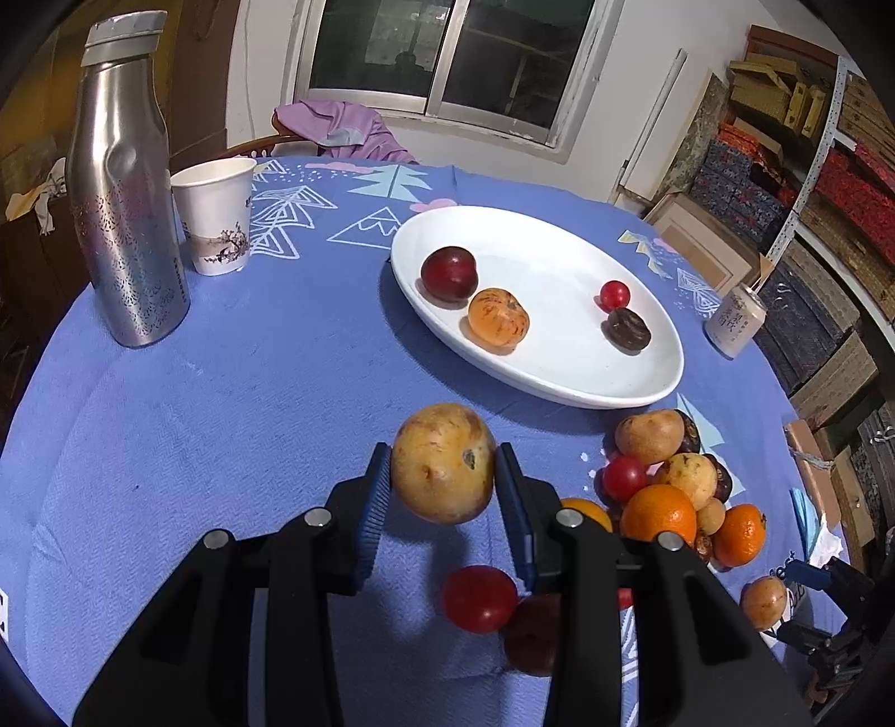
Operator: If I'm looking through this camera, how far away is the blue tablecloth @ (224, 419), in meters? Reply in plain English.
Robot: The blue tablecloth @ (224, 419) lies at roughly 0.156 meters from the camera.
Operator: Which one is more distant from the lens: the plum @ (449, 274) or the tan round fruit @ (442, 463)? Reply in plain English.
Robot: Between the tan round fruit @ (442, 463) and the plum @ (449, 274), the one that lies farther from the camera is the plum.
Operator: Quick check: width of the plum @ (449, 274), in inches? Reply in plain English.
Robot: A gripper closing on the plum @ (449, 274) needs an opening of about 1.6 inches.
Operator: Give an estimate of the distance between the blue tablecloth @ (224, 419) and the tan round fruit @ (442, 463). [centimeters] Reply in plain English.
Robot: The blue tablecloth @ (224, 419) and the tan round fruit @ (442, 463) are 12.8 centimeters apart.
